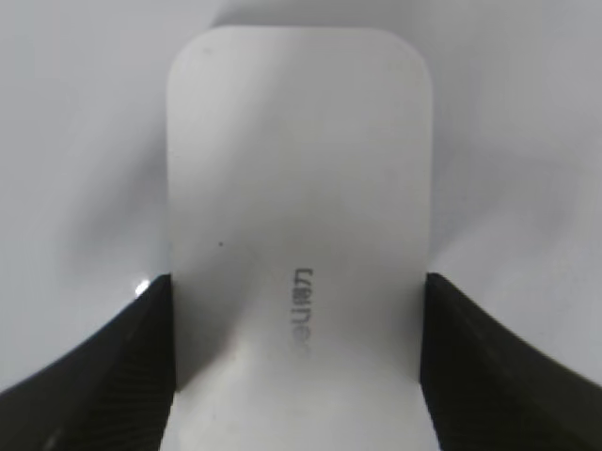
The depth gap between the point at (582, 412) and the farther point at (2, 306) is 88 millimeters.
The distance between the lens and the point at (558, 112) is 158 millimeters.
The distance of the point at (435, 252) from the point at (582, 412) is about 100 millimeters.
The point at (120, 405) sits 78 millimeters from the camera.
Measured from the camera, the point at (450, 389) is 95 millimeters away.
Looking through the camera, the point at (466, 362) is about 87 millimeters away.
